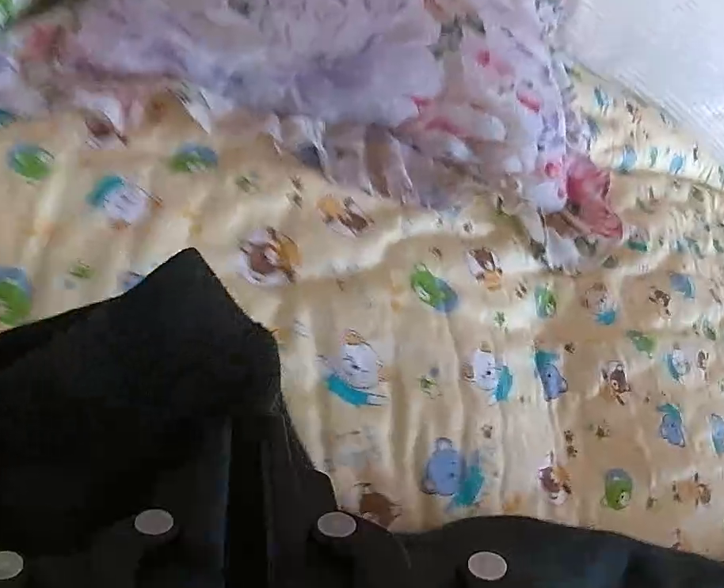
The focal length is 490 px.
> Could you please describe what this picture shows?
A black gripper with pale round spots is in front of a yellow, cartoon-printed bedcover, with a ruffled floral fabric item lying on top and a white surface in the upper right corner.
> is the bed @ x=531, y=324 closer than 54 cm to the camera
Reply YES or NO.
YES
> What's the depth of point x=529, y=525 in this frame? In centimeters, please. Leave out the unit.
20
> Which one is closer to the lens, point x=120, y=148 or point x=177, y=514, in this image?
point x=177, y=514
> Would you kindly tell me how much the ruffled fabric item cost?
I can't tell from the photo.
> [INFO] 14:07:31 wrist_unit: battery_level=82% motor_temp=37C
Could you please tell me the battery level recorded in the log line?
The recorded battery level is 82%.
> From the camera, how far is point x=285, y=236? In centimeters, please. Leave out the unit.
24
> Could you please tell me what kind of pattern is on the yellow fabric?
The yellow fabric is printed with small cartoon animals.
